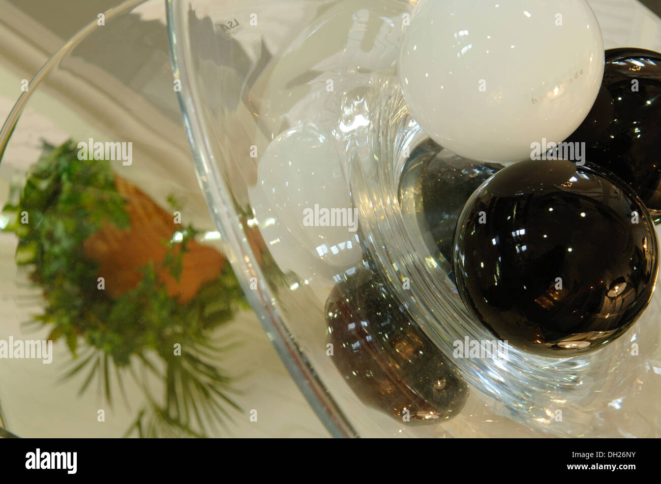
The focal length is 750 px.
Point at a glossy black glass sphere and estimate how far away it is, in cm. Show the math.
Pixel: (555, 257)
Edge pixels: (458, 229), (654, 283)
Span in the image = sqrt((654 - 458)^2 + (283 - 229)^2) = 203 px
Actual span: about 8.0 cm
Depth = focal length * actual span / span in the image = 750 * 8.0 / 203 = 29.6 cm
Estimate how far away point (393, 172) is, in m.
0.36
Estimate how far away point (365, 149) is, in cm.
34.9
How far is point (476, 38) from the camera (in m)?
0.29
